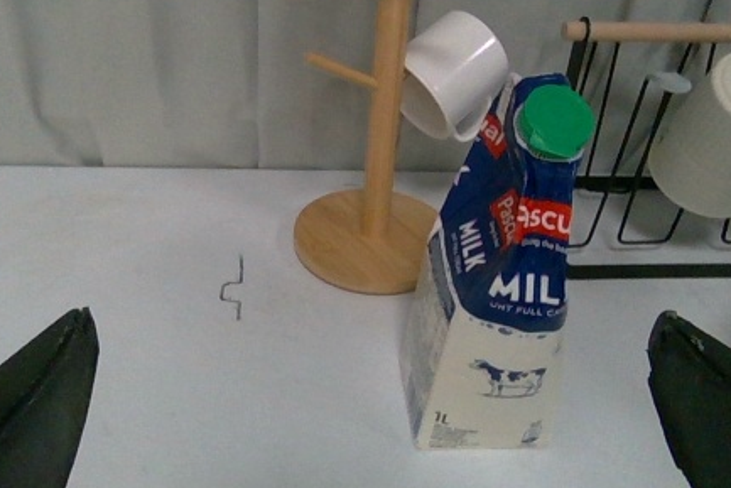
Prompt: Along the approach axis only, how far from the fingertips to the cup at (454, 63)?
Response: roughly 356 millimeters

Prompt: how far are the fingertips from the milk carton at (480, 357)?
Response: roughly 240 millimeters

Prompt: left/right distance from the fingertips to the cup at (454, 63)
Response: right by 97 millimeters

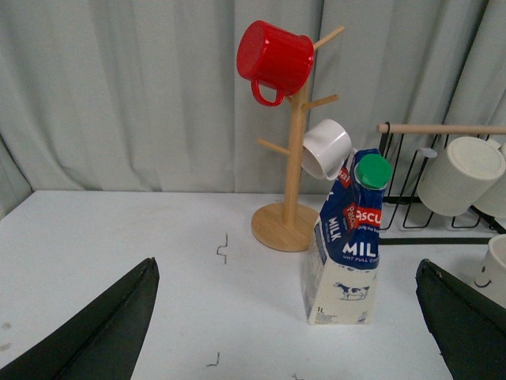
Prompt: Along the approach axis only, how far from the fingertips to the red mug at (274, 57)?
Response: roughly 292 millimeters

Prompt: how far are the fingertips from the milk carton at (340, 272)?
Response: roughly 230 millimeters

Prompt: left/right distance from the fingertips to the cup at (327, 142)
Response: right by 100 millimeters

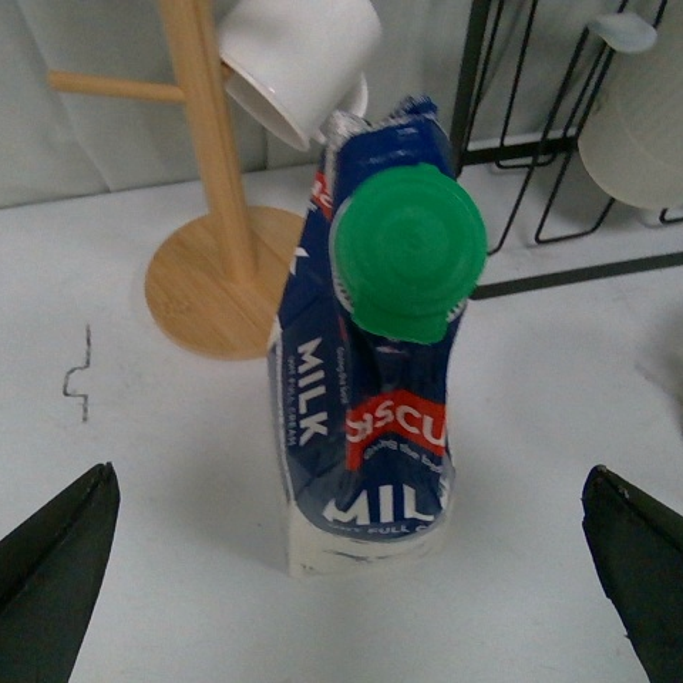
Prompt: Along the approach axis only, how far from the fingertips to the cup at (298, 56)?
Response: roughly 208 millimeters

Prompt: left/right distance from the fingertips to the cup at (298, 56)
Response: left by 4 millimeters

